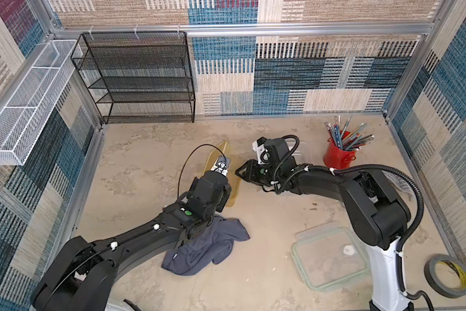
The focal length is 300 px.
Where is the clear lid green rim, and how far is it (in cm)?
(325, 256), 87.9 cm
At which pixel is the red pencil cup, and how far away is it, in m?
(336, 157), 1.036 m
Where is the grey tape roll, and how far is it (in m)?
(431, 263), 0.837 m
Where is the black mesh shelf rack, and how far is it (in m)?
(132, 76), 1.117 m
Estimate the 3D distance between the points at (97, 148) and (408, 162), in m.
1.177
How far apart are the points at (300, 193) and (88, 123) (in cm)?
89.4
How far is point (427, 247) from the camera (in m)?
0.906
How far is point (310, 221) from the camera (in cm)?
95.2
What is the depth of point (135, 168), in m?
1.074
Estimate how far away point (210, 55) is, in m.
1.061
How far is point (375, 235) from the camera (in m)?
0.544
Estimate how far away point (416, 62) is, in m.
1.049
